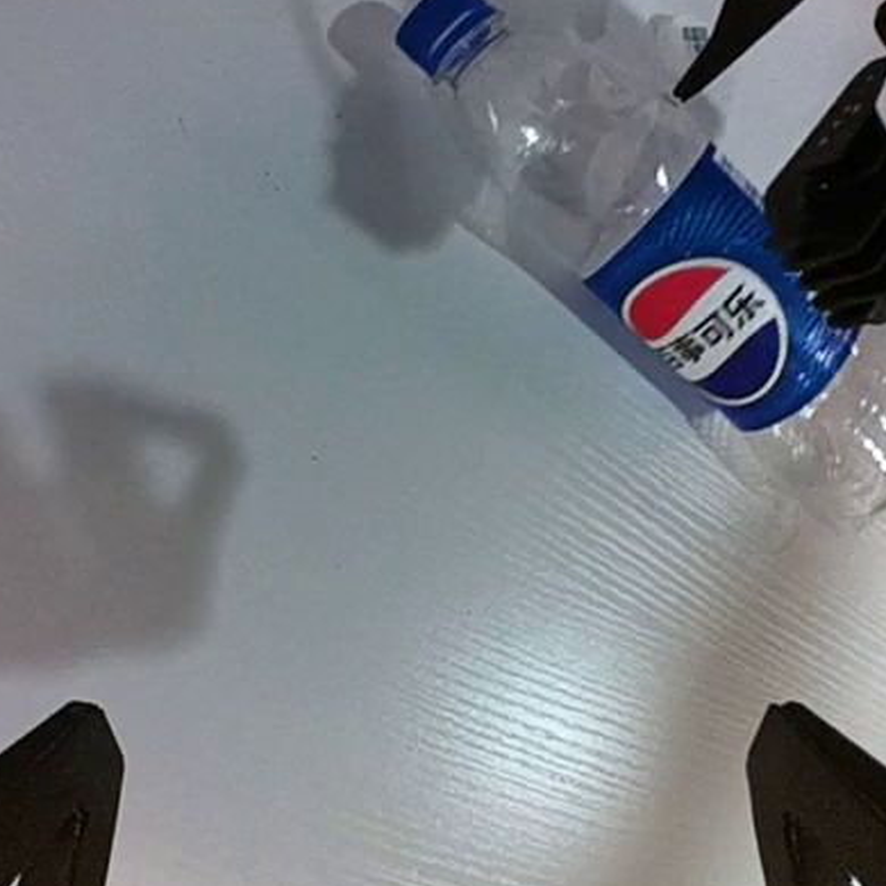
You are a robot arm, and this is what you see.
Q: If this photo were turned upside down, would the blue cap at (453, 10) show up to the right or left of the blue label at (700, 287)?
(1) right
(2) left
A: 1
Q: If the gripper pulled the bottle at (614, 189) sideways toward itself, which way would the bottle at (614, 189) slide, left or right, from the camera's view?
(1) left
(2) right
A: 1
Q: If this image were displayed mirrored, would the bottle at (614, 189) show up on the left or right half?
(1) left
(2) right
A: 1
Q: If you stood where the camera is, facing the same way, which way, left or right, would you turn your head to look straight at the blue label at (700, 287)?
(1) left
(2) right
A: 2
